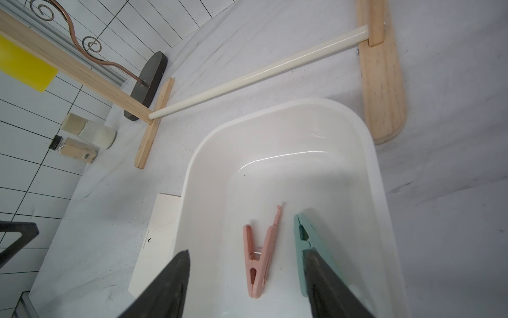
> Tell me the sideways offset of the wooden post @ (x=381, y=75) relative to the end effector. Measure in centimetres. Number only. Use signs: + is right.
12.4
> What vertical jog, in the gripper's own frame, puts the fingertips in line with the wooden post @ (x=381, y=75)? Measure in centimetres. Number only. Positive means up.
7.9
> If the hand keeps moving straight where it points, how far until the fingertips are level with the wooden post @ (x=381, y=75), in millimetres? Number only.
119
